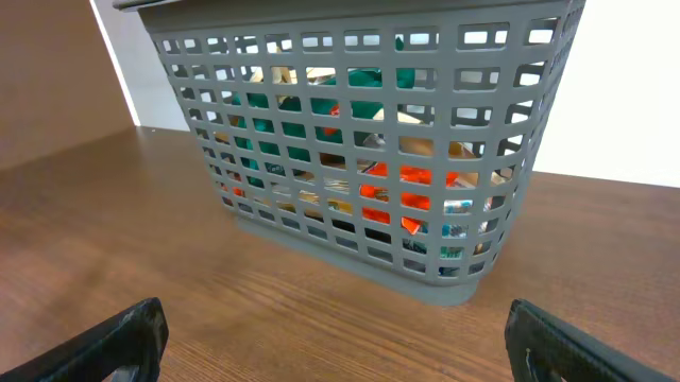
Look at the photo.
- Which one is farther, camera-wise: pixel x=121, y=248 or the container at x=361, y=138? Use a full sentence.
- Out of pixel x=121, y=248 and the container at x=361, y=138, the one further from the camera is pixel x=121, y=248.
- From this vantage point, how far off is pixel x=211, y=358, in cm? Use a full sentence.
- Pixel x=211, y=358 is at a depth of 29.7 cm.
- For my depth test, please say which of pixel x=211, y=243 and pixel x=242, y=333 is the farther object. Use a full sentence.
- For pixel x=211, y=243 versus pixel x=242, y=333, the deeper object is pixel x=211, y=243.
- Let me know how far beyond pixel x=352, y=265 pixel x=585, y=54 sits along the viewing direction. In cm, please. Use a full sentence.
- The distance from the camera to pixel x=585, y=54 exceeds that to pixel x=352, y=265 by 9.8 cm.
- Estimate the camera's range to pixel x=159, y=344. In cm, please. Use a full sentence.
- Relative to the camera, pixel x=159, y=344 sits at a depth of 9.2 cm.
